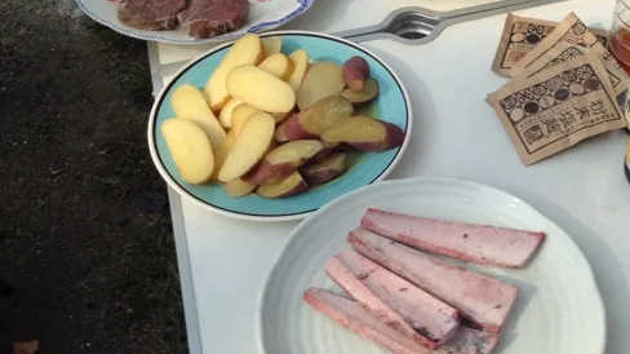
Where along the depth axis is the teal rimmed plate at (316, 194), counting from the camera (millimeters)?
1113 mm from the camera.
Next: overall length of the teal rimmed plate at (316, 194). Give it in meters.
It's 0.226 m long.
